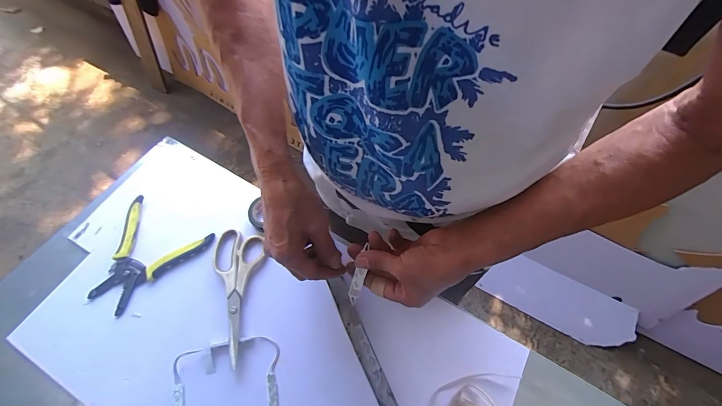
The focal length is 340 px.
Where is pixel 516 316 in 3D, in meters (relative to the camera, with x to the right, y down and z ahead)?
(0.549, 0.400, 1.195)

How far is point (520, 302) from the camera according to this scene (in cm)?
119.7

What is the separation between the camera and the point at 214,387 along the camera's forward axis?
0.420 metres

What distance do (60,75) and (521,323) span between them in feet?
8.292

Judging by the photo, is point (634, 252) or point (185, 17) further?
point (185, 17)

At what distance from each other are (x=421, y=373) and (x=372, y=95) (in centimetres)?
35.2

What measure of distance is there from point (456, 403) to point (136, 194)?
0.551 metres

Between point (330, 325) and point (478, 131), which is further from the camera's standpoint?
point (330, 325)

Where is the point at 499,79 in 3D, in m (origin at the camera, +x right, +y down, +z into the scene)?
(0.091, -0.081, 0.223)

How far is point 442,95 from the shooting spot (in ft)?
0.829

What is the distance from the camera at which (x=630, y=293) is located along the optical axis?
1.071 meters

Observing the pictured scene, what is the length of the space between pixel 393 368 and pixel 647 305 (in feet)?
3.547

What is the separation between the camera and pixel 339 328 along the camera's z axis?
45.1 centimetres

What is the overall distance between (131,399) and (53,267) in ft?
0.764

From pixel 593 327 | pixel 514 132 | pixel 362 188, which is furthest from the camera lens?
pixel 593 327

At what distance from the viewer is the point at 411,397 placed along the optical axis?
40.9 centimetres

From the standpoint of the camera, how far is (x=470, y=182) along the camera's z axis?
301mm

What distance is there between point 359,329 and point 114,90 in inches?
79.22

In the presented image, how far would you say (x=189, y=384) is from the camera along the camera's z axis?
0.418 metres

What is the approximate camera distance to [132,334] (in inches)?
17.82

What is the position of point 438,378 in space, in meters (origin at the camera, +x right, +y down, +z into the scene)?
(0.097, 0.220, 0.423)

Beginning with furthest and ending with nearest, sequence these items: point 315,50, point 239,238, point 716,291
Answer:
point 716,291
point 239,238
point 315,50
